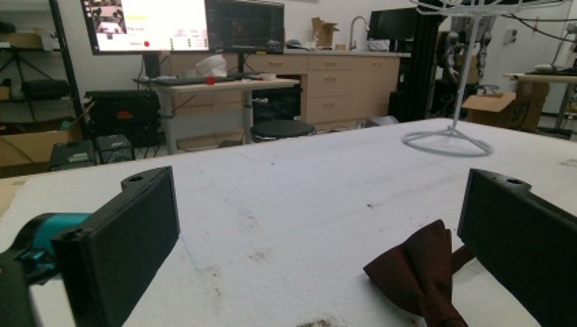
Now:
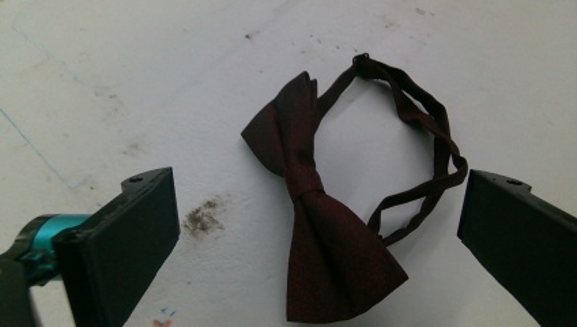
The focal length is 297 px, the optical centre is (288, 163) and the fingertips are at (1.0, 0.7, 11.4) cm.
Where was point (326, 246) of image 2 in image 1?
out of view
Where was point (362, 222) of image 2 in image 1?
out of view
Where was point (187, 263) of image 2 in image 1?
out of view
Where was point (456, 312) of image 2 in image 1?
out of view
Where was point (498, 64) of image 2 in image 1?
out of view
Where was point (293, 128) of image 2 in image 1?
[430, 260]
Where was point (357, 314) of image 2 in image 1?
out of view
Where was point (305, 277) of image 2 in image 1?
out of view
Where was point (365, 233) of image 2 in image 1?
out of view
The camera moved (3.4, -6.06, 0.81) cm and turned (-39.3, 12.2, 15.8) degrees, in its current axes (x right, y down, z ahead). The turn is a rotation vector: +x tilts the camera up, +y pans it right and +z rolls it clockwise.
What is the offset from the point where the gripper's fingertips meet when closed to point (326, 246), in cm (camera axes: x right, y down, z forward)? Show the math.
In image 1: out of view, so can't triangulate
Depth: about 13.1 cm
Right of the camera = (x - centre x) * depth / focal length = (326 - 288) * 13.1 / 297 = 1.7 cm
Down from the camera = (y - centre y) * depth / focal length = (246 - 163) * 13.1 / 297 = 3.7 cm
Offset = (right, down, depth) - fingertips = (1.7, 3.7, 13.1) - (1.0, 0.7, 11.4) = (0.7, 3.0, 1.7) cm
Would closing now pinch that exact spot? no
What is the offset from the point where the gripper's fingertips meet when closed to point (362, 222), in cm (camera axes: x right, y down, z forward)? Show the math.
In image 1: out of view, so can't triangulate
Depth: about 12.9 cm
Right of the camera = (x - centre x) * depth / focal length = (362 - 288) * 12.9 / 297 = 3.2 cm
Down from the camera = (y - centre y) * depth / focal length = (222 - 163) * 12.9 / 297 = 2.6 cm
Offset = (right, down, depth) - fingertips = (3.2, 2.6, 12.9) - (1.0, 0.7, 11.4) = (2.2, 1.9, 1.5) cm
Would closing now pinch that exact spot? no
